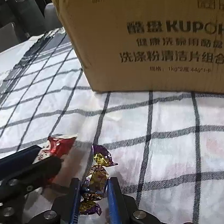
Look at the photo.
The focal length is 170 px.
- Which is more close to camera, the red packet at (58, 148) or the purple-and-gold wrapped candy at (95, 180)?
- The purple-and-gold wrapped candy.
- Which is more close to camera, the point at (94, 20) or the point at (22, 147)?
- The point at (94, 20).
- Which is more close to camera, the point at (26, 76) or the point at (176, 128)?
- The point at (176, 128).
